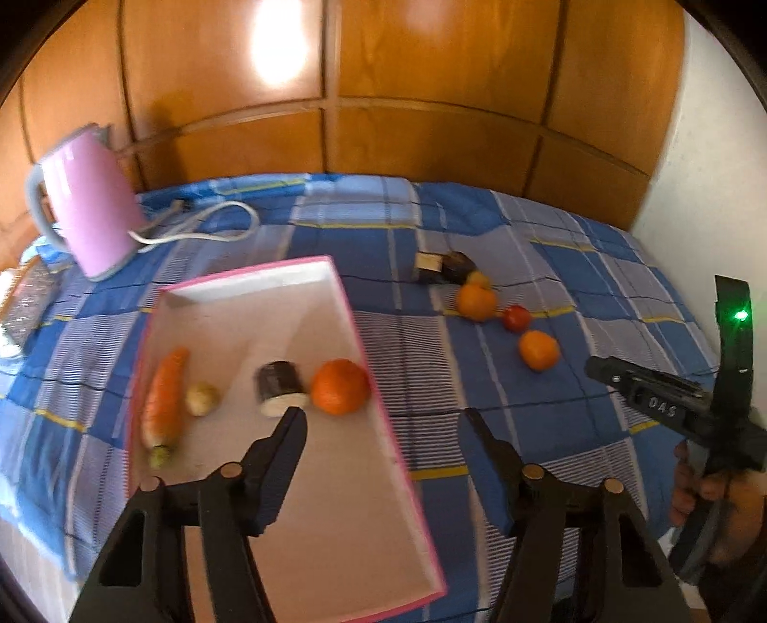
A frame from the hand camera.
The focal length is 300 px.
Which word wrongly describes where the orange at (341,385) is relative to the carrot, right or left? left
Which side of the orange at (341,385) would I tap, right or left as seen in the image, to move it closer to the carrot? right
